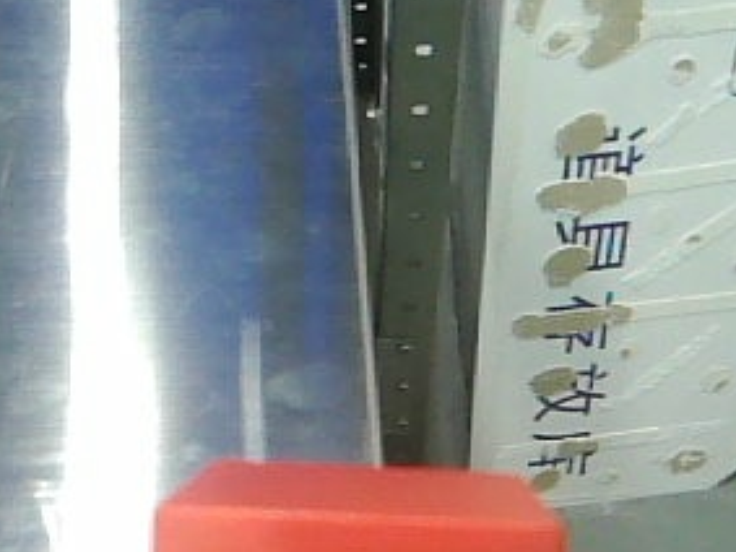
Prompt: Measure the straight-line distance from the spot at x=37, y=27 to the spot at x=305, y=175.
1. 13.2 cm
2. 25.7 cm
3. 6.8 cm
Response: 1

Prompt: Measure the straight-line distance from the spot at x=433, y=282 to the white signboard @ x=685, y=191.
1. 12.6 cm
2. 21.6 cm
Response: 2

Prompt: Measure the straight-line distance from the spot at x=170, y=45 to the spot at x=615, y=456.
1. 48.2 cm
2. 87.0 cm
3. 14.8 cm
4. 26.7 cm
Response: 2

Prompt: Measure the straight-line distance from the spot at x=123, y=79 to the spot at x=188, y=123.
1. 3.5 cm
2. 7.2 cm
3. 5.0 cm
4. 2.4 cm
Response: 1

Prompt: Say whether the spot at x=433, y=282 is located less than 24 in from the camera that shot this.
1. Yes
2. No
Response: 2

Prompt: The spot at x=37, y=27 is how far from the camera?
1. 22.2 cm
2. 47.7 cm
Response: 2

